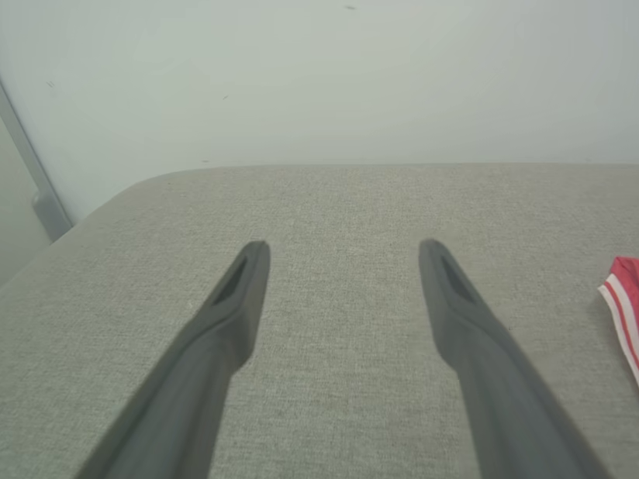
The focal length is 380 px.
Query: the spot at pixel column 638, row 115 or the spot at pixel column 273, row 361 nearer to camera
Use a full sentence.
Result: Between the spot at pixel column 638, row 115 and the spot at pixel column 273, row 361, the lens is nearest to the spot at pixel column 273, row 361.
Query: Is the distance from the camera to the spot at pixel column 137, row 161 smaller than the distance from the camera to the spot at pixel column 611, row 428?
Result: no
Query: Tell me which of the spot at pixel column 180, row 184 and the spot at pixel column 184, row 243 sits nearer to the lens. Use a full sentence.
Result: Between the spot at pixel column 184, row 243 and the spot at pixel column 180, row 184, the nearer to the camera turns out to be the spot at pixel column 184, row 243.
